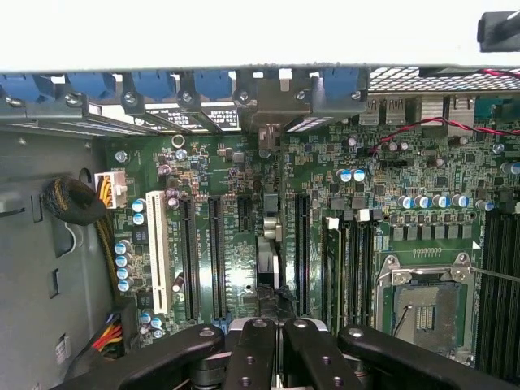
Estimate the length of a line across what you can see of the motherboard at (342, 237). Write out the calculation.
True size ≈ 27.6 cm
Endpoints: (115, 223), (485, 246)
Size in the image = √((485 - 115)² + (246 - 223)²) = 371 px
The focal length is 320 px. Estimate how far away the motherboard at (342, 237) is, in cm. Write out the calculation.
Distance from the camera = focal length × true size / size in the image = 320 × 27.6 / 371 = 23.8 cm
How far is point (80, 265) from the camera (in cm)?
19.8
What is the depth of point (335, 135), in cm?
22.6
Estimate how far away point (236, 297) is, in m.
0.24
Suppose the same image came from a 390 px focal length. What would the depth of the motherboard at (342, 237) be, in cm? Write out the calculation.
Distance from the camera = focal length × true size / size in the image = 390 × 27.6 / 371 = 29.0 cm
